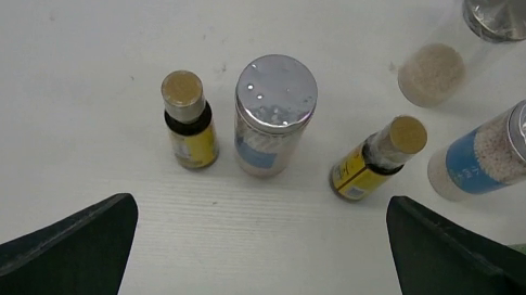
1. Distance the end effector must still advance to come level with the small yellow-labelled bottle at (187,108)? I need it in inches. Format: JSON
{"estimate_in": 4.8}
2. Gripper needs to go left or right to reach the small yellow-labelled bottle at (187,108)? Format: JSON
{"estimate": "left"}
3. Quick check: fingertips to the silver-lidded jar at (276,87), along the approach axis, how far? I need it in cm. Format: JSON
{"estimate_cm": 13.9}
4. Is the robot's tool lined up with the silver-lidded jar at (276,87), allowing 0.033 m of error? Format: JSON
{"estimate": false}
